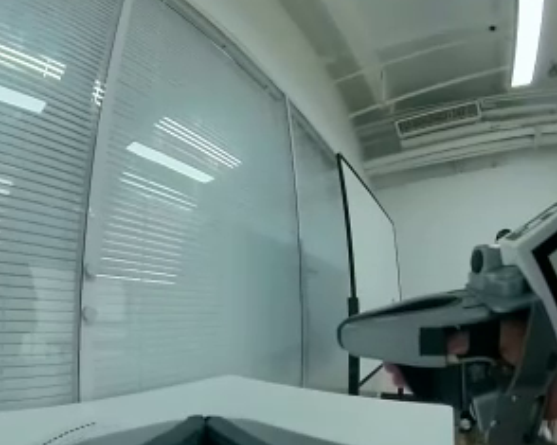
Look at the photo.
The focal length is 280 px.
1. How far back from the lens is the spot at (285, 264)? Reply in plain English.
Its depth is about 4.3 feet.
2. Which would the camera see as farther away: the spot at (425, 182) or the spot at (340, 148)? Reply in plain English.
That would be the spot at (425, 182).
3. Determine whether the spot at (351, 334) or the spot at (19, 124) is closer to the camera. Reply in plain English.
Should be the spot at (351, 334).
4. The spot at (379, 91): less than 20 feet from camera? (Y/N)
Y
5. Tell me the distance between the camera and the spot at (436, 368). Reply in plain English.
It's about 0.7 feet away.
